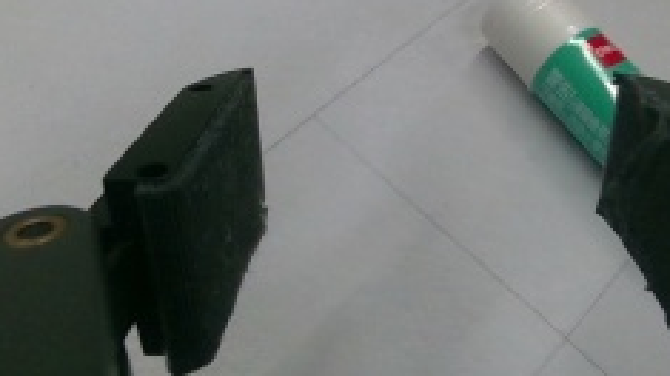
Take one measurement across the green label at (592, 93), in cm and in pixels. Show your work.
True size ~ 2.3 cm
Edge pixels: (563, 123), (626, 60)
Size in the image = sqrt((626 - 563)**2 + (123 - 60)**2) = 89 px
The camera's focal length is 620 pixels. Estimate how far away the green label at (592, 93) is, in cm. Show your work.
Depth = focal length * true size / size in the image = 620 * 2.3 / 89 = 16.0 cm
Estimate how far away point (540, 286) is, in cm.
15.9
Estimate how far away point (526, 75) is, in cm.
17.9
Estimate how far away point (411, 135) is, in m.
0.180
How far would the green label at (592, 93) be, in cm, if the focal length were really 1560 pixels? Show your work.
Depth = focal length * true size / size in the image = 1560 * 2.3 / 89 = 40.3 cm
